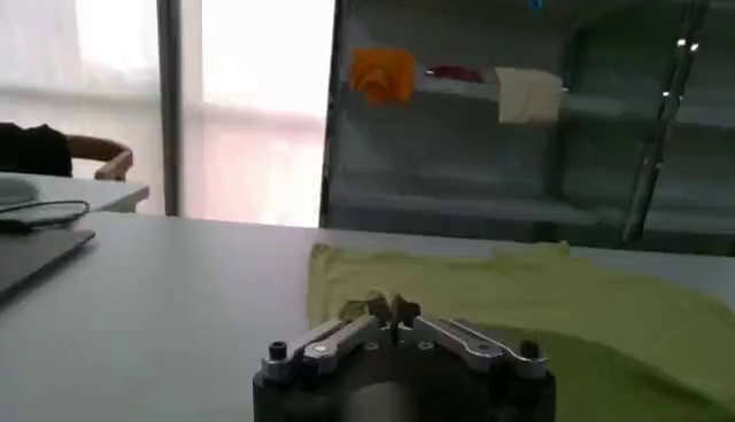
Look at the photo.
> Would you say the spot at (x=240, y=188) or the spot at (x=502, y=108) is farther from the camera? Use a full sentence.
For the spot at (x=240, y=188) versus the spot at (x=502, y=108), the deeper object is the spot at (x=240, y=188).
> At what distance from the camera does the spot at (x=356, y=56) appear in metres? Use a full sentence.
The distance between the lens and the spot at (x=356, y=56) is 1.069 m.
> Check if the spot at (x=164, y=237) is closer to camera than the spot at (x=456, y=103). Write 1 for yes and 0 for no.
1
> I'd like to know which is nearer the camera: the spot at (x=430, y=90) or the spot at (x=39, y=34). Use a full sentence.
Looking at the spot at (x=430, y=90) and the spot at (x=39, y=34), the camera sits closer to the spot at (x=430, y=90).
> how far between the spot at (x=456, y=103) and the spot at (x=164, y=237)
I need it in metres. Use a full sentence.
distance from the spot at (x=456, y=103) to the spot at (x=164, y=237) is roughly 1.239 m
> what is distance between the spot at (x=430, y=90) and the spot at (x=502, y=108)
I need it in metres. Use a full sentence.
The estimated distance from the spot at (x=502, y=108) to the spot at (x=430, y=90) is 0.225 m.
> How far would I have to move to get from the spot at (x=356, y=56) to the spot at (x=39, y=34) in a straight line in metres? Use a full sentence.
The real-world distance between the spot at (x=356, y=56) and the spot at (x=39, y=34) is approximately 1.423 m.
